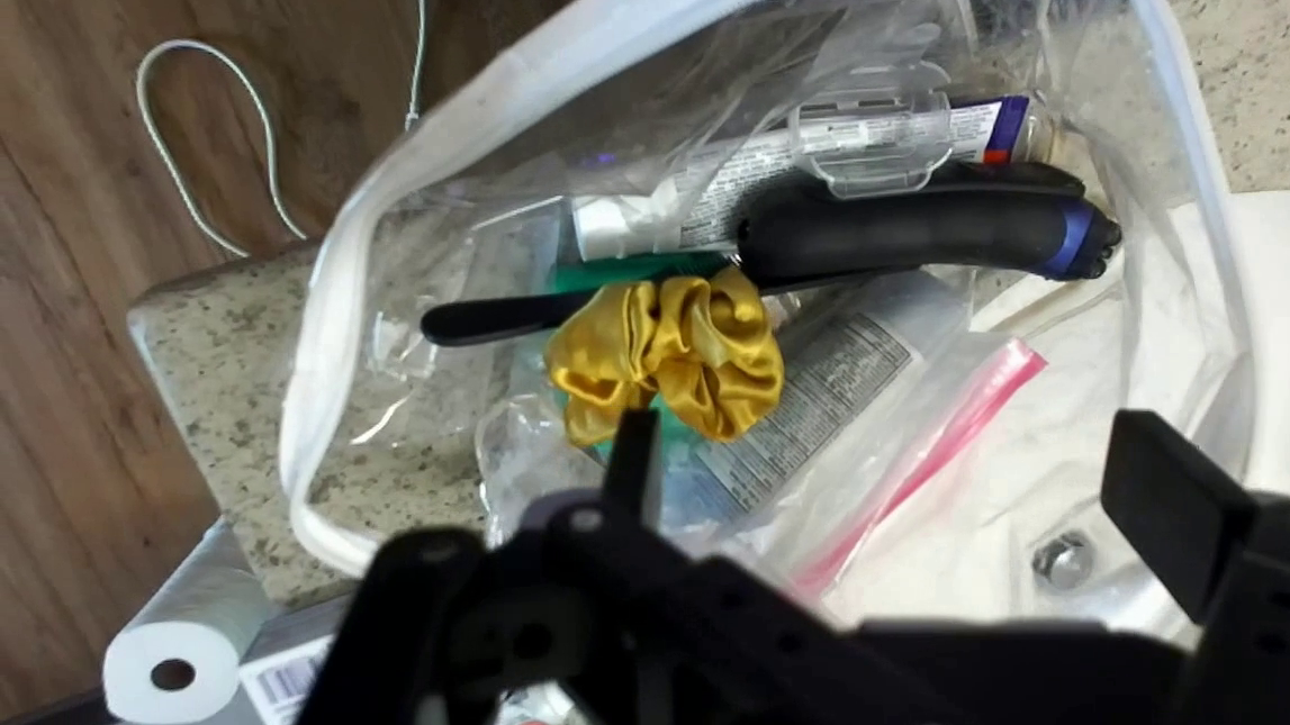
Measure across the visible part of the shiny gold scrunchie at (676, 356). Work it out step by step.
Physical size ≈ 8.2 cm
Opposite edges: (550, 380), (779, 347)
Size in the image = √((779 - 550)² + (380 - 347)²) = 231 px
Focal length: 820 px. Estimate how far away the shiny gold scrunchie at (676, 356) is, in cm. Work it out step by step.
Depth = focal length · physical size / size in the image = 820 · 8.2 / 231 = 29.1 cm
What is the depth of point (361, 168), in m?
1.108
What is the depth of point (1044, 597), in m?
0.595
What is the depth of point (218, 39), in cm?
103.4
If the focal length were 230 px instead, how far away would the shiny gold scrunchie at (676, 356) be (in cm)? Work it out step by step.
Depth = focal length · physical size / size in the image = 230 · 8.2 / 231 = 8.2 cm
